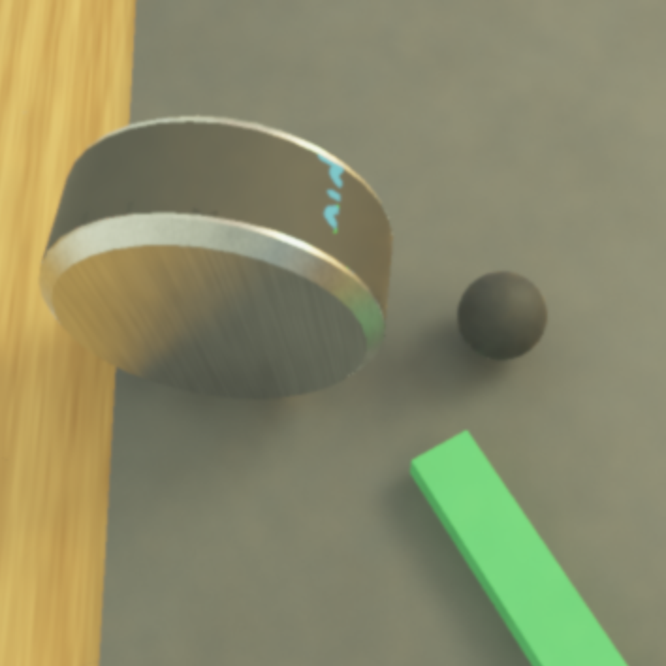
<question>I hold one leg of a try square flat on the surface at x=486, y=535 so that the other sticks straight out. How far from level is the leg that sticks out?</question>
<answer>90 deg</answer>
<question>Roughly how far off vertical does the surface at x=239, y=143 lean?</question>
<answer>80 deg</answer>
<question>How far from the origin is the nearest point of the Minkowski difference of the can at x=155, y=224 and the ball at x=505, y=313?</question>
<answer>2.5 cm</answer>
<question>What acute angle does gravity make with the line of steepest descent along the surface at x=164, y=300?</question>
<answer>0 deg</answer>
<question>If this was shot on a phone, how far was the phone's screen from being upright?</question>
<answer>62 deg</answer>
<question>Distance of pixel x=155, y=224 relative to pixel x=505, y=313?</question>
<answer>10.2 cm</answer>
